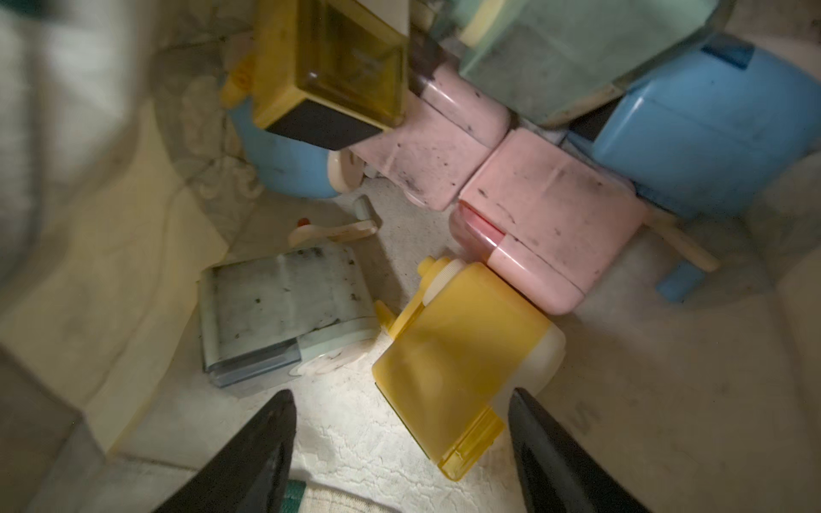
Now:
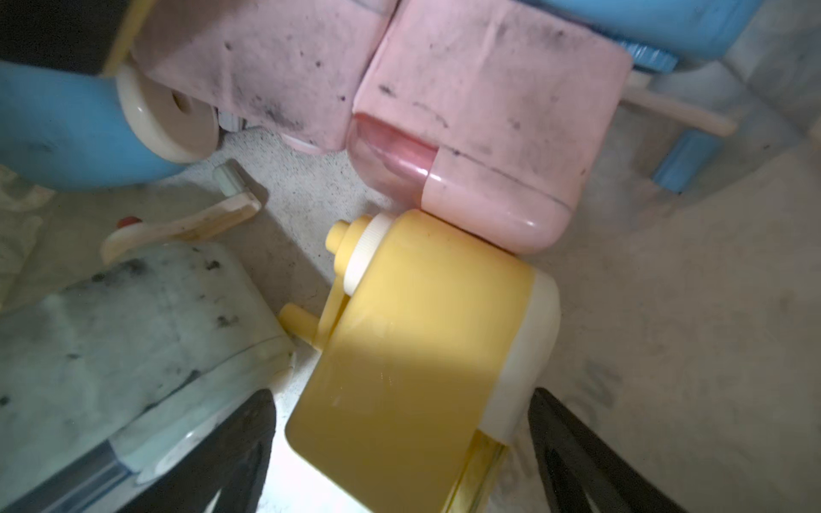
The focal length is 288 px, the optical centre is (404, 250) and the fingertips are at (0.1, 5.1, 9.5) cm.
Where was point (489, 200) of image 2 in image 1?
[531, 272]
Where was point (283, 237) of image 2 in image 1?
[384, 255]
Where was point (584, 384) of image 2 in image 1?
[571, 416]
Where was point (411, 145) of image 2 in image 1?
[489, 227]
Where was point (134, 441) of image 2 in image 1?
[306, 343]
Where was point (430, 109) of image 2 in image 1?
[506, 210]
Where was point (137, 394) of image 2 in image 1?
[311, 320]
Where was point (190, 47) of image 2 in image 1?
[378, 141]
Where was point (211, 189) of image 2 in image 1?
[346, 211]
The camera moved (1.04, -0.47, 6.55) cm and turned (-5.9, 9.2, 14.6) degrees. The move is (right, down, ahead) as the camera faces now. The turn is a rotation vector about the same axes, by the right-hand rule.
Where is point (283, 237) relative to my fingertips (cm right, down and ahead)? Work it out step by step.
In image 1: (384, 255)
Lens distortion: small
Corrected for the turn = (384, 255) rotated by (5.9, -9.2, -14.6) degrees = (335, 236)
Parallax in x = 335 - 283 = 52 px
Pixels from centre = 335 - 404 = -69 px
Depth = (focal length * move right - pixels from centre * move ahead) / parallax = (288 * 1.04 - (-69) * 6.55) / 52 = (299.52 - (-451.95)) / 52 = 751.47 / 52 = 14.5 cm
Right of the camera = (x - centre x) * depth / focal length = (283 - 404) * 14.5 / 288 = -6.1 cm
Down from the camera = (y - centre y) * depth / focal length = (237 - 250) * 14.5 / 288 = -0.7 cm
From the fingertips = (right, down, depth) - fingertips = (-6.1, -0.7, 14.5) - (0.1, 5.1, 9.5) = (-6.2, -5.8, 5.0) cm
Between the fingers? no
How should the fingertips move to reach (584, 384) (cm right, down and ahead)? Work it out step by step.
In image 1: (571, 416)
Lens distortion: small, but non-square pixels can throw off triangulation
Estimated depth ≈ 12.2 cm
Right of the camera ≈ 7.7 cm
Down from the camera ≈ 5.3 cm
From the fingertips = (right, down, depth) - fingertips = (7.7, 5.3, 12.2) - (0.1, 5.1, 9.5) = (7.6, 0.2, 2.7) cm
Between the fingers? no
